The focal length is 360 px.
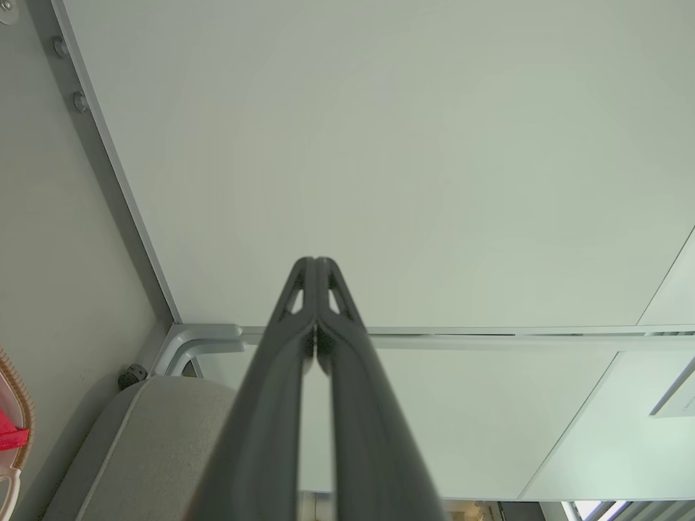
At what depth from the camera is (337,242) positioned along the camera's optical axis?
2.469ft

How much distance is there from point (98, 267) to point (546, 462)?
153.0cm

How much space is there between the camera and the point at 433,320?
0.900 m

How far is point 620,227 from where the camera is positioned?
716 millimetres

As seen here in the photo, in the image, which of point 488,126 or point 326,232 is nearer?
point 488,126

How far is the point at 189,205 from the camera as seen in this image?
0.691 meters

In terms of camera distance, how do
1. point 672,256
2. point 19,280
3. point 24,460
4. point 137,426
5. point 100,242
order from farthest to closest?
point 672,256, point 100,242, point 137,426, point 19,280, point 24,460

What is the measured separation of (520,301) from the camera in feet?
2.798

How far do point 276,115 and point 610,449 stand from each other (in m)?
1.471

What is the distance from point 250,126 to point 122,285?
0.484 metres

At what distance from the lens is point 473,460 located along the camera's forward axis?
1322 mm

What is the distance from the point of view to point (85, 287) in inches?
25.16

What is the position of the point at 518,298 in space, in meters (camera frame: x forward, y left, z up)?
(0.846, -0.383, -0.085)

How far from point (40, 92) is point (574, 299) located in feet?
3.726

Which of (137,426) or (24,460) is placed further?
(137,426)

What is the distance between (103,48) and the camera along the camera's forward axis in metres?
0.512

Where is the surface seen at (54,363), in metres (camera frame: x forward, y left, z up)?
(0.564, 0.515, -0.185)

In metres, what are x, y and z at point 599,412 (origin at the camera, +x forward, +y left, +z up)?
(1.117, -0.737, -0.448)

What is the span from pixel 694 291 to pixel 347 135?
32.67 inches

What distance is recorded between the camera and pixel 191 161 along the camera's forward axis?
635mm

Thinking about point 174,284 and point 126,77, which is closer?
point 126,77

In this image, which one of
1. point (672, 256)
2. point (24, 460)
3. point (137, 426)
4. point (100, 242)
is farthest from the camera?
point (672, 256)

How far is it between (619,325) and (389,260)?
0.581 meters
